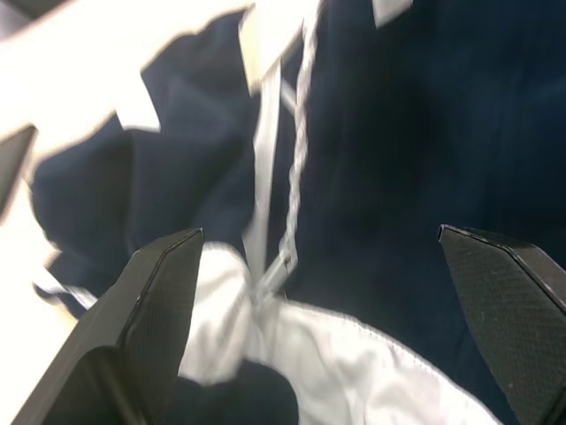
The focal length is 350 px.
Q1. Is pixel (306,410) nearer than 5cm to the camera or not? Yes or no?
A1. No.

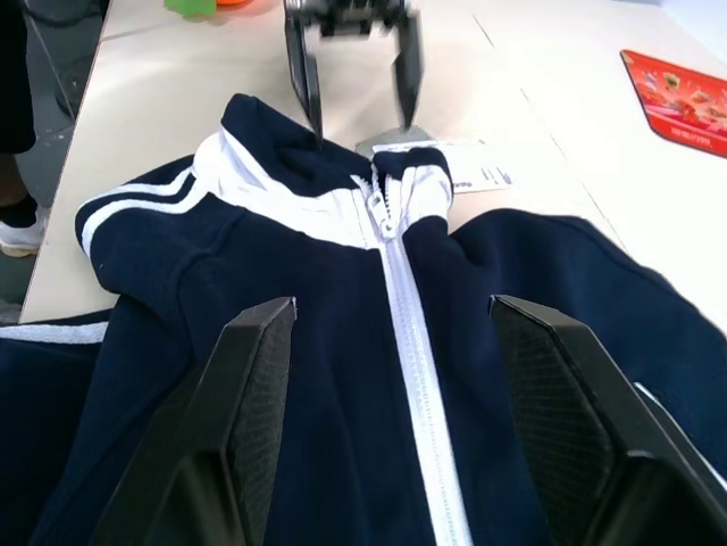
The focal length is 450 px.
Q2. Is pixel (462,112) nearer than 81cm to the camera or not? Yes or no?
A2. Yes.

